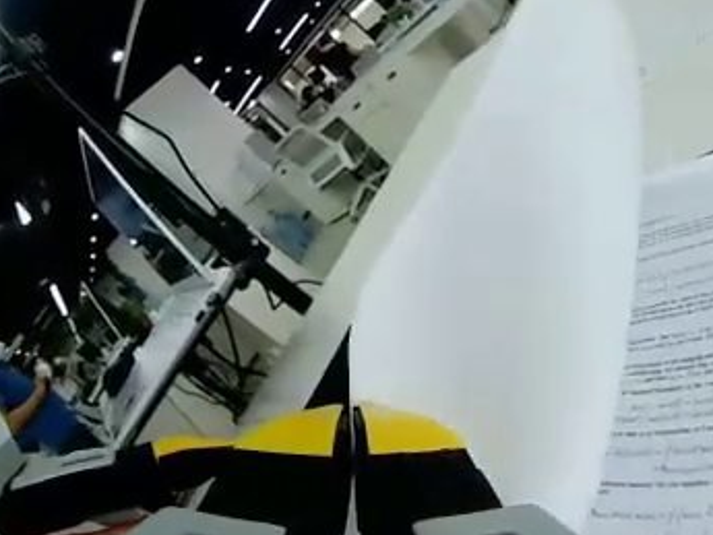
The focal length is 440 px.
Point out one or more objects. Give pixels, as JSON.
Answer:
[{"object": "white page", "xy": [503, 193]}]

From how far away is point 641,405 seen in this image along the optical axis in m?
0.153

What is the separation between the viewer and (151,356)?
585mm

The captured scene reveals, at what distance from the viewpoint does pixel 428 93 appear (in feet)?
7.901

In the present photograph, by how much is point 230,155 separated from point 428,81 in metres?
2.536

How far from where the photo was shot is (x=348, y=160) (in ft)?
10.155

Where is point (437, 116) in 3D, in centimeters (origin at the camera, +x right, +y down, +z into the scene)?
(15.8, -28.9, 80.1)

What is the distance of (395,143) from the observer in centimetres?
274.8

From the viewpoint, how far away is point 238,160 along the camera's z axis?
398.5 cm

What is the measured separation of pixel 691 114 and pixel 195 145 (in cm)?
450.6

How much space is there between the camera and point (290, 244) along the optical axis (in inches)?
152.58

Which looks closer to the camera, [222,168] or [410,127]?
[410,127]

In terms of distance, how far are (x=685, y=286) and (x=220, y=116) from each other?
4806mm

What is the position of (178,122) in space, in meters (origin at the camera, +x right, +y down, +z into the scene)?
(-1.885, -1.504, 4.172)

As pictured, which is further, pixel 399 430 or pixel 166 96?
pixel 166 96

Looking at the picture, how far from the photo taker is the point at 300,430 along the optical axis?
0.093m

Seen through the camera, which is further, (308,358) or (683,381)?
(308,358)

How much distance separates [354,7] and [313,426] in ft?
19.282
